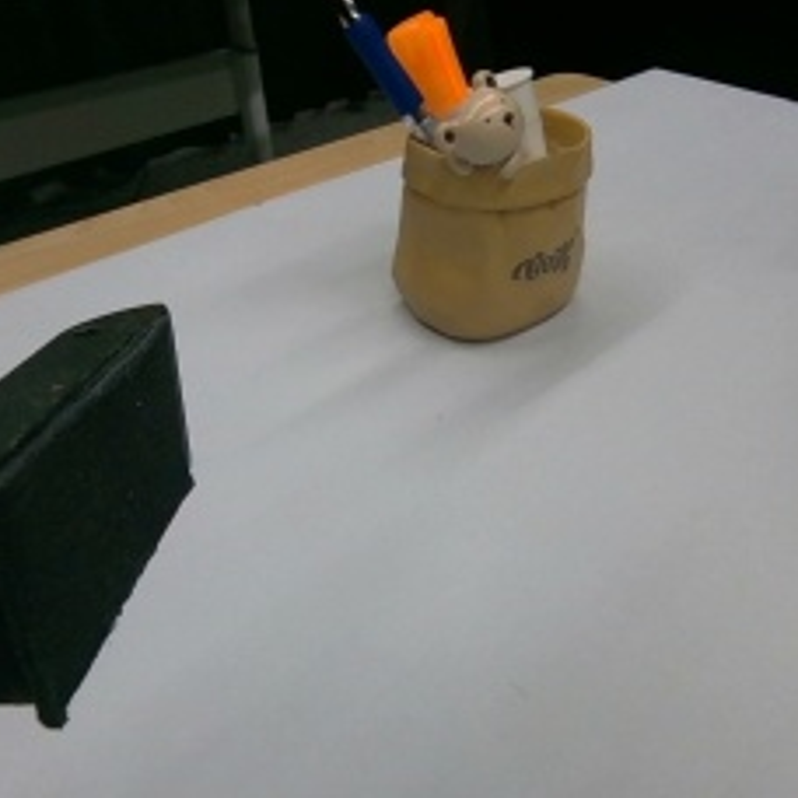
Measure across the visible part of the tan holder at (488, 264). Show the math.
Physical span ≈ 7.6 cm
Edge pixels: (401, 214), (582, 230)
Span in pixels = √((582 - 401)² + (230 - 214)²) = 182 px
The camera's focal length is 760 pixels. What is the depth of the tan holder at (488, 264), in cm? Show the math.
Distance = focal length × physical span / span in pixels = 760 × 7.6 / 182 = 31.7 cm
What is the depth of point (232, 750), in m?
0.185
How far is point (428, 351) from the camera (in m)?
0.323
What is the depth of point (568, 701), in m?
0.195
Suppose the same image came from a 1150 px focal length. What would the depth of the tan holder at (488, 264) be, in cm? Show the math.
Distance = focal length × physical span / span in pixels = 1150 × 7.6 / 182 = 48.0 cm
